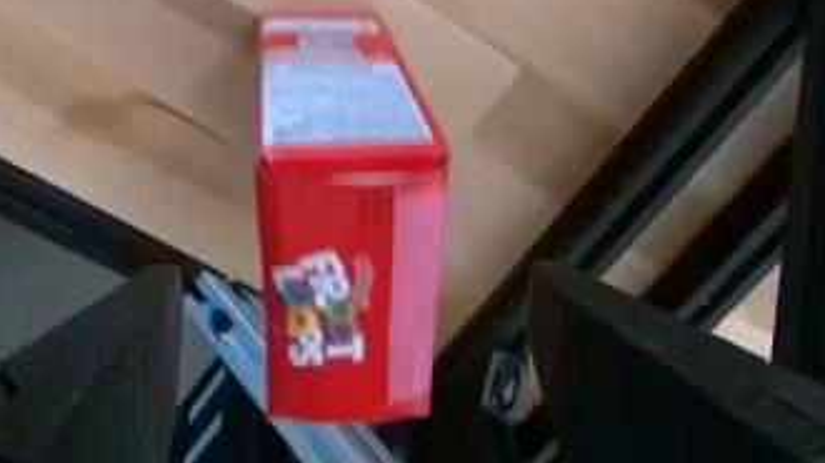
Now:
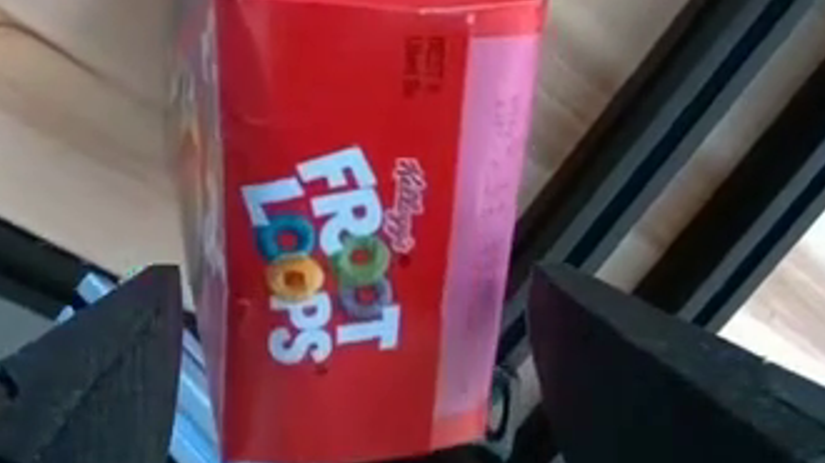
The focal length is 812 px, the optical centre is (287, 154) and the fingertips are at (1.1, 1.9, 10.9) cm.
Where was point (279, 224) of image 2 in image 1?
[291, 289]
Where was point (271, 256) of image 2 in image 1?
[288, 305]
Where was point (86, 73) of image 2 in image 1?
[199, 131]
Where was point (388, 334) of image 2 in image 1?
[357, 353]
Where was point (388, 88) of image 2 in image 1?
[350, 220]
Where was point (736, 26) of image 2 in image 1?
[707, 101]
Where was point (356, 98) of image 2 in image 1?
[332, 225]
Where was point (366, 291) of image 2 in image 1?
[342, 329]
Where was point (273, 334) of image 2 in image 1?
[290, 348]
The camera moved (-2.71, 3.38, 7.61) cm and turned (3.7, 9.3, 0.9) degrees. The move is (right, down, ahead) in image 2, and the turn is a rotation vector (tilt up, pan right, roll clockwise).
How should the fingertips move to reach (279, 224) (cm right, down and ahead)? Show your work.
Match in image 1: (291, 289)
Lens distortion: small
Without the rotation = (291, 289) rotated by (-3.7, -9.3, -0.9) degrees = (160, 347)
Parallax in y = 347 - 224 = 123 px
Pixels from centre = 347 - 154 = 193 px
Depth = (focal length × move down - pixels from centre × move ahead) / parallax = (812 × 3.38 - 193 × 7.61) / 123 = (2744.56 - 1468.73) / 123 = 1275.83 / 123 = 10.4 cm
Right of the camera = (x - centre x) × depth / focal length = (279 - 287) × 10.4 / 812 = -0.1 cm
Down from the camera = (y - centre y) × depth / focal length = (224 - 154) × 10.4 / 812 = 0.9 cm
From the fingertips = (right, down, depth) - fingertips = (-0.1, 0.9, 10.4) - (1.1, 1.9, 10.9) = (-1.2, -1.0, -0.5) cm
Would the fingertips close on that exact spot? maybe
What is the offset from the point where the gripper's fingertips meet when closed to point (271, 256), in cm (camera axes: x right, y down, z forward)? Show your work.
Match in image 1: (288, 305)
Lens distortion: small
Without the rotation = (288, 305) rotated by (-3.7, -9.3, -0.9) degrees = (157, 363)
Parallax in x = 157 - 271 = -114 px
Pixels from centre = 157 - 287 = -130 px
Depth = (focal length × move right - pixels from centre × move ahead) / parallax = (812 × (-2.71) - (-130) × 7.61) / (-114) = (-2200.52 - (-989.3)) / (-114) = -1211.22 / (-114) = 10.6 cm
Right of the camera = (x - centre x) × depth / focal length = (271 - 287) × 10.6 / 812 = -0.2 cm
Down from the camera = (y - centre y) × depth / focal length = (256 - 154) × 10.6 / 812 = 1.3 cm
From the fingertips = (right, down, depth) - fingertips = (-0.2, 1.3, 10.6) - (1.1, 1.9, 10.9) = (-1.3, -0.6, -0.3) cm
Would the fingertips close on that exact spot? yes
